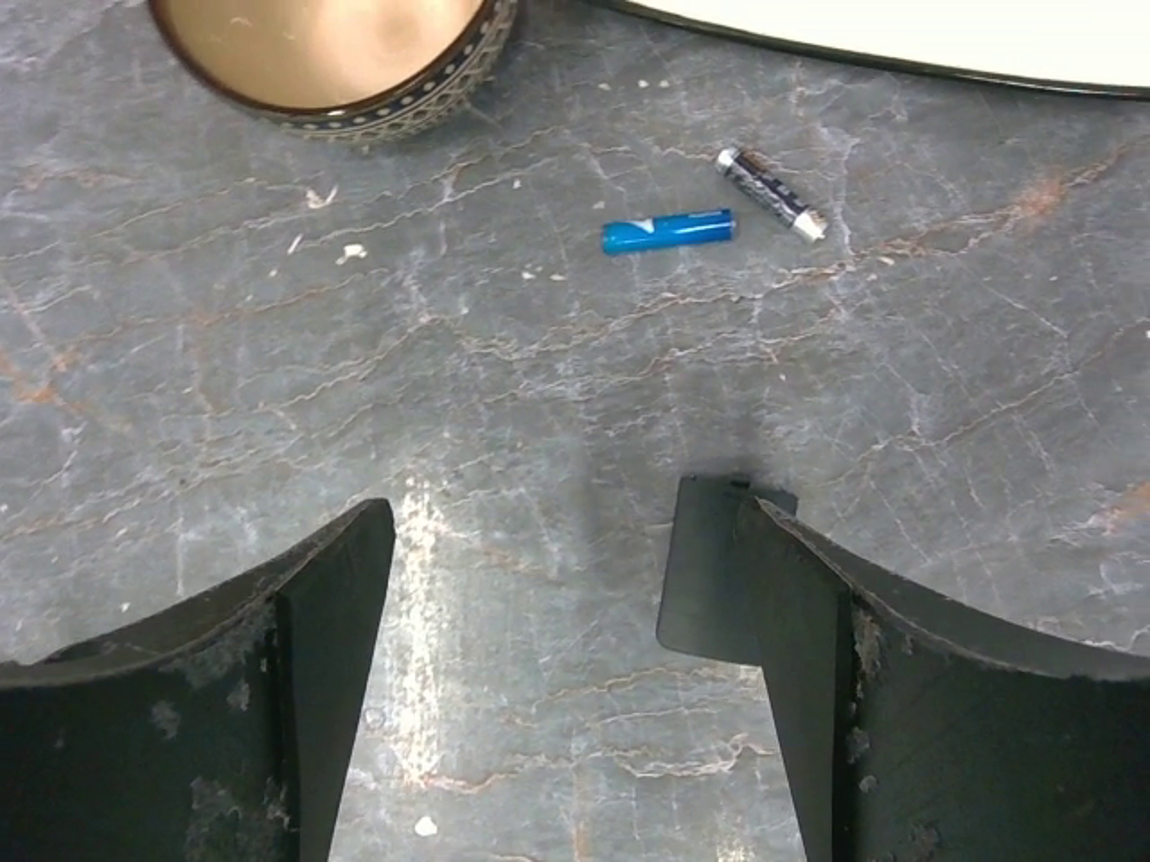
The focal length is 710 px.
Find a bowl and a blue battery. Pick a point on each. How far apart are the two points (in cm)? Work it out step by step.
Bowl: pixel (345, 70), depth ≈ 24.2 cm
Blue battery: pixel (689, 228), depth ≈ 22.8 cm
Difference in the image plane ≈ 13.1 cm
Depth difference = 24.2 - 22.8 = 1.4 cm
Total distance = sqrt(difference in the image plane^2 + depth difference^2) = sqrt(13.1^2 + 1.4^2) = 13.2 cm
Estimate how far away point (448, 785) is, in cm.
23.9
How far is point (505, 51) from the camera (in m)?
0.248
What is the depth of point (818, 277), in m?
0.232
